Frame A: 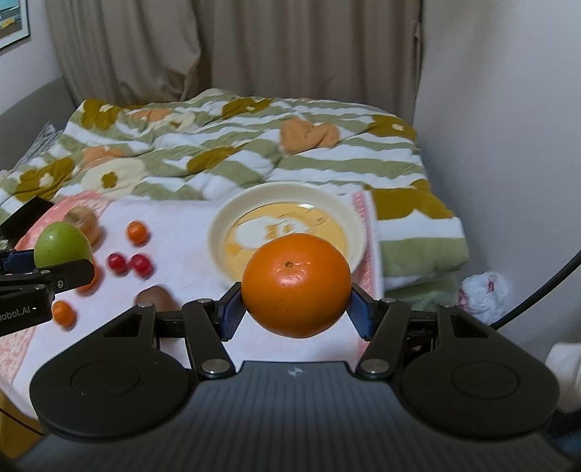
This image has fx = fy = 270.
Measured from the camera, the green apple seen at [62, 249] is 134 millimeters away.
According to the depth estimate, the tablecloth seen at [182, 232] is 383 millimeters from the camera.
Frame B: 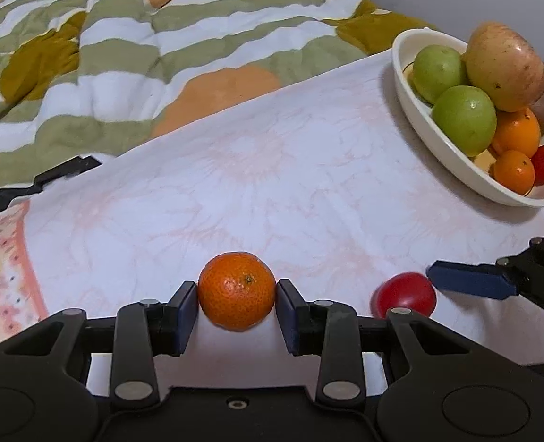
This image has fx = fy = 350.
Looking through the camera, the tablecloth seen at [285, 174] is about 214 millimeters away.
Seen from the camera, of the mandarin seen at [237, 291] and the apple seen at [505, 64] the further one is the apple.
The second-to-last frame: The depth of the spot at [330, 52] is 1177 millimeters.
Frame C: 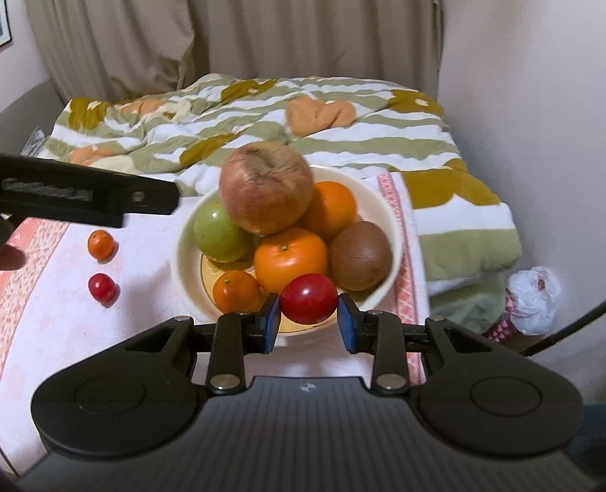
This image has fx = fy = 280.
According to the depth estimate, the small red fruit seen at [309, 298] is 132 millimeters from the camera.
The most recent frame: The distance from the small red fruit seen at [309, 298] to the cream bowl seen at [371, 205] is 158 millimeters.
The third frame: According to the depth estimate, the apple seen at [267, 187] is 180 millimeters from the camera.
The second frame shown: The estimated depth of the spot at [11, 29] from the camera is 459 millimeters.
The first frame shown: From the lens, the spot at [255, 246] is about 356 millimeters away.
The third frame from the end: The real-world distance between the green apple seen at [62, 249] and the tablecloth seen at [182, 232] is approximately 249 millimeters.
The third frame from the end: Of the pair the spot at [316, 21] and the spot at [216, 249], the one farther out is the spot at [316, 21].
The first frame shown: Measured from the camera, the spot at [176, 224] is 394 millimeters away.
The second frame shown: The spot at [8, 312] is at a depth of 141 millimeters.
